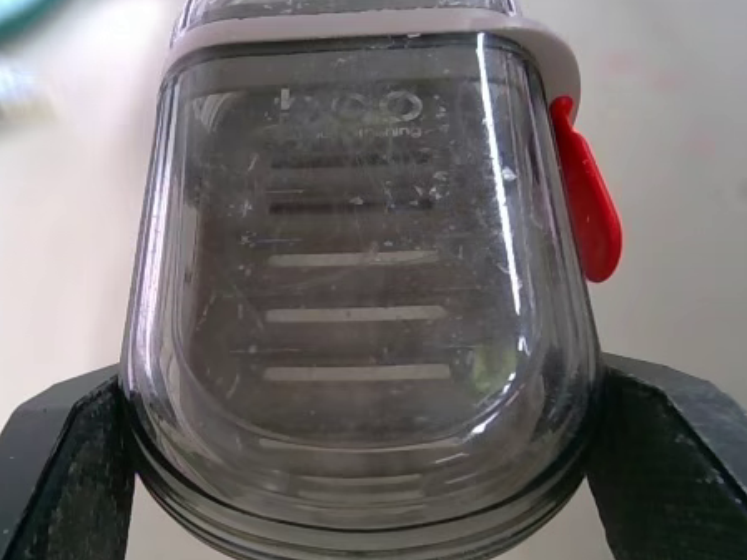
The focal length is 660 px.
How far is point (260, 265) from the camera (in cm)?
8.9
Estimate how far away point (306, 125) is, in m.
0.10
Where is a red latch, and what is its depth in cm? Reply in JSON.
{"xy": [594, 218], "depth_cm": 10.7}
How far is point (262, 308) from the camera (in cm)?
8.7
